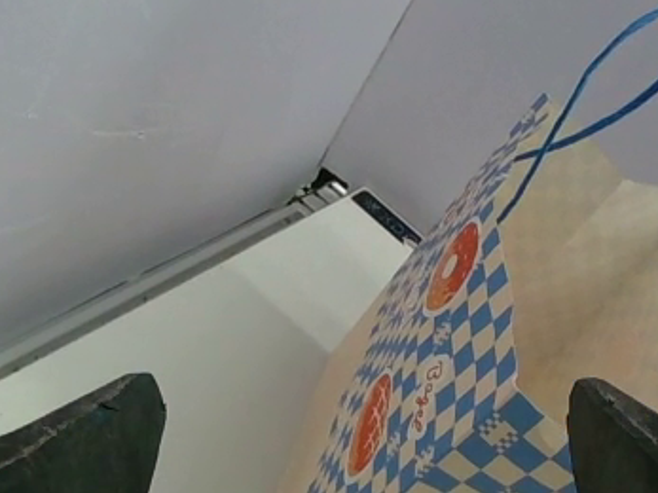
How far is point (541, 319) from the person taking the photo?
512 millimetres

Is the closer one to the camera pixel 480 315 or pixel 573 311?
pixel 480 315

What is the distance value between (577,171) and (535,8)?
0.286m

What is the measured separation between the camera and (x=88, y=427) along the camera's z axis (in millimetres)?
116

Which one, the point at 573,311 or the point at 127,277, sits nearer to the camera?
the point at 573,311

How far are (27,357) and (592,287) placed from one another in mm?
378

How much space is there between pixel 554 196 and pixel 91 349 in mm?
323

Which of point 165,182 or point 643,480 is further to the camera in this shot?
point 165,182

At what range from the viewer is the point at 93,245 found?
1.748 ft

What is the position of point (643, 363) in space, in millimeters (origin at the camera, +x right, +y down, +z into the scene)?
(184, 68, 418)

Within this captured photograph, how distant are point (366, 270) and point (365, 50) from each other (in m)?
0.205

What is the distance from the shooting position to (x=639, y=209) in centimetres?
43.9

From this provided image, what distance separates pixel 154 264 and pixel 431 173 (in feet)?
0.988

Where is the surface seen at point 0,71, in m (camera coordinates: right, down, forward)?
(-0.150, -0.080, 0.360)

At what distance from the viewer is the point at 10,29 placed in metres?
0.348

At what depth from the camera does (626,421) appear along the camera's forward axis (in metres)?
0.110

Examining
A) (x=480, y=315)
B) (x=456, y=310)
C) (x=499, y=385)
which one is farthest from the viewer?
(x=456, y=310)

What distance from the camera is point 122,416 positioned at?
129 millimetres

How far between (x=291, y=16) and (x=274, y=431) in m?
0.297

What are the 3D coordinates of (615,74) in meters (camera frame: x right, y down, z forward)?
(0.251, -0.150, 0.648)

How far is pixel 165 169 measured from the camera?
55.0 centimetres

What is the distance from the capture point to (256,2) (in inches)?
19.59

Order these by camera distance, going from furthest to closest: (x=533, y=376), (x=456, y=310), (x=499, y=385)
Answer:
(x=533, y=376) > (x=456, y=310) > (x=499, y=385)
